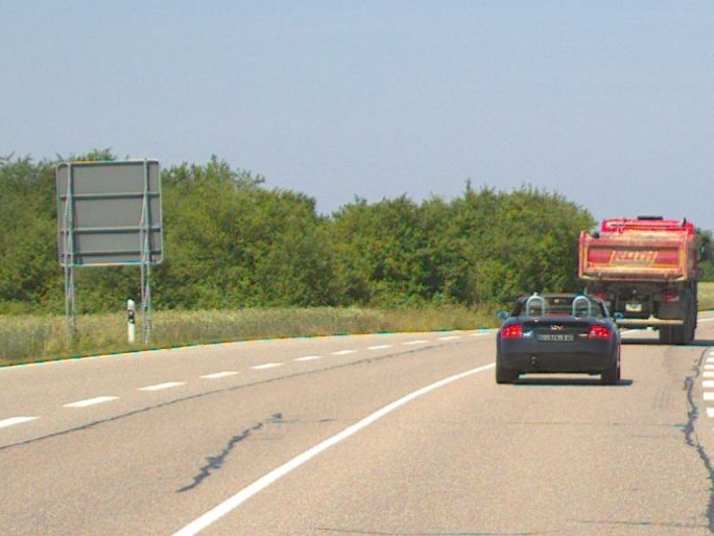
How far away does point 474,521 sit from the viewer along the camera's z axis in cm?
2213

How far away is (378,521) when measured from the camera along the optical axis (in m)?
22.1

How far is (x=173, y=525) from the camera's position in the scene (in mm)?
21763

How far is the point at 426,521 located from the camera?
22100 millimetres

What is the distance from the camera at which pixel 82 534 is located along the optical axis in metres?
20.7

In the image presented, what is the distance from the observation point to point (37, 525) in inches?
850
